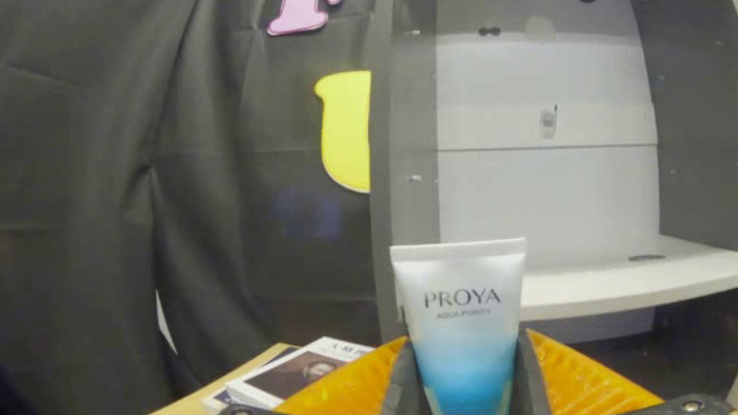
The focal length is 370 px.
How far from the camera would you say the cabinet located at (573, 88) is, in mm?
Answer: 129 mm
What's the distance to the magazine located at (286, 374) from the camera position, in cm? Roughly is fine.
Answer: 14 cm
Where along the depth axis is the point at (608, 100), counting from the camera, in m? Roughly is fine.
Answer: 0.12 m
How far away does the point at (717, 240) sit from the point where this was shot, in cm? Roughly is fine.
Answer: 8 cm
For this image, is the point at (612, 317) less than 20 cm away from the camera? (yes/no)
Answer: yes
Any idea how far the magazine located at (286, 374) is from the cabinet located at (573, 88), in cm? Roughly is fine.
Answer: 19 cm
